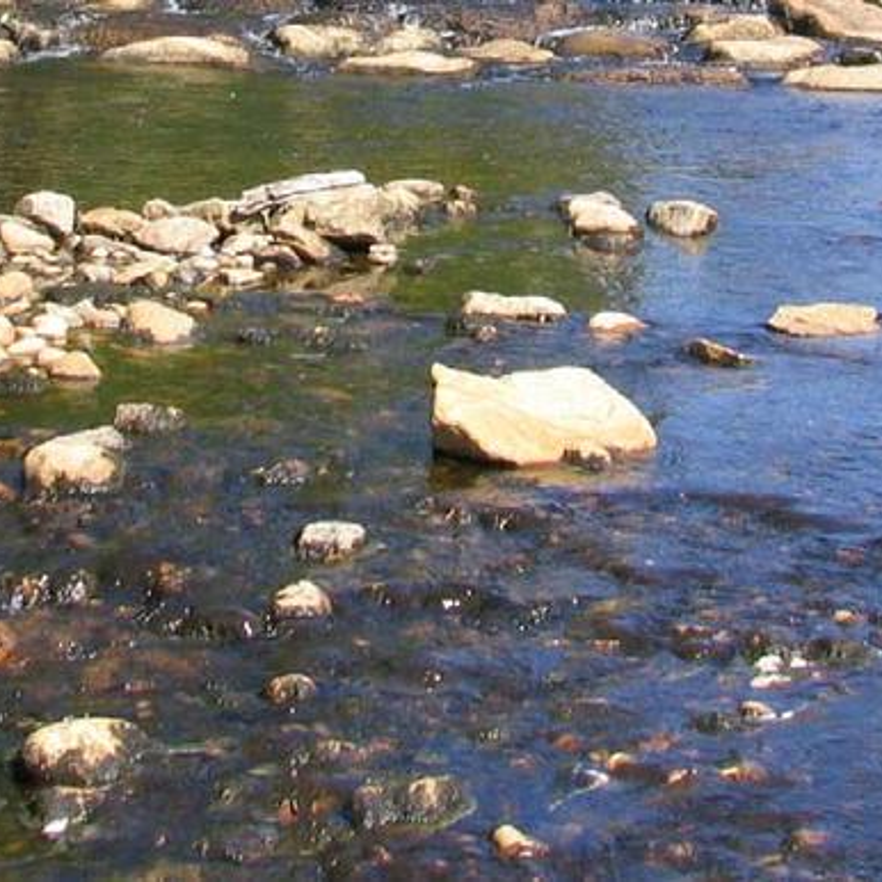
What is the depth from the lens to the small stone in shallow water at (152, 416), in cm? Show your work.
Opposite edges: (112, 418), (185, 418)
Actual size parallel to the image plane ≈ 36.1 cm
Size in pixels = 185 − 112 = 73 px
Focal length ≈ 2110 px
Depth = focal length × actual size ÷ size in pixels = 2110 × 36.1 ÷ 73 = 1043.4 cm
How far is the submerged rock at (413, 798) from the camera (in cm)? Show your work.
Opposite edges: (352, 802), (474, 802)
Actual size parallel to the image plane ≈ 37.8 cm
Size in pixels = 474 − 352 = 122 px
Depth = focal length × actual size ÷ size in pixels = 2110 × 37.8 ÷ 122 = 653.8 cm
